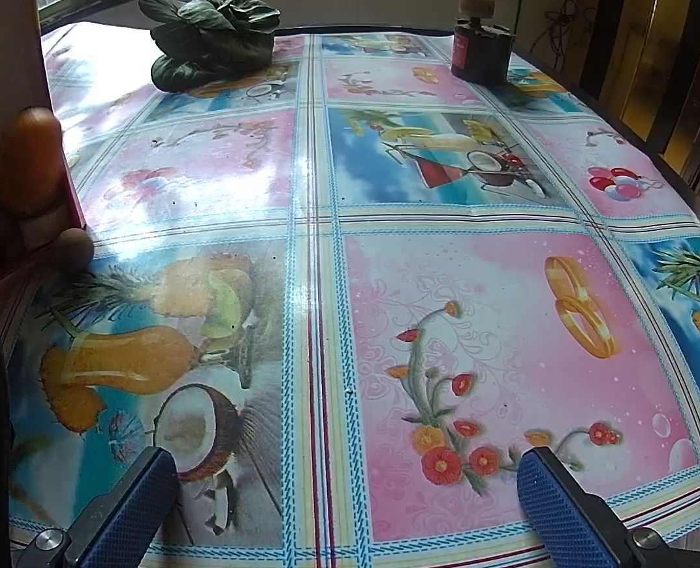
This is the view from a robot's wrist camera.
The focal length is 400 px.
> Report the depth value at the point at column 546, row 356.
0.133 m
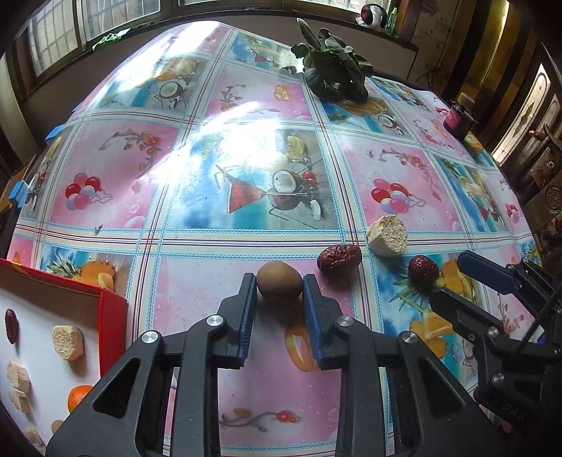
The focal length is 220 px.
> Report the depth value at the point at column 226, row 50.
0.257 m
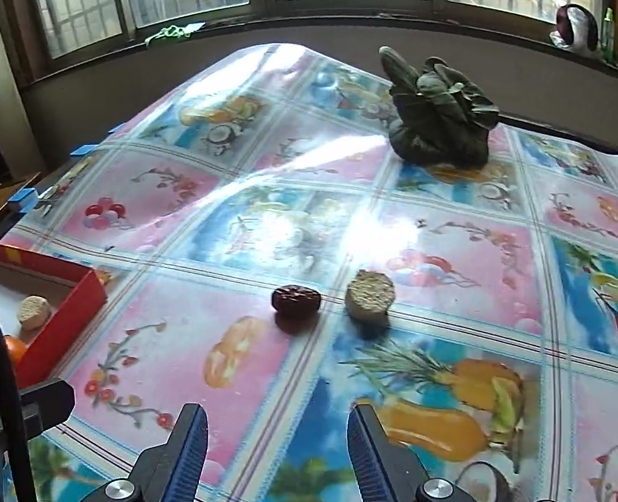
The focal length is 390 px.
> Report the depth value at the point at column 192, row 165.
0.392 m
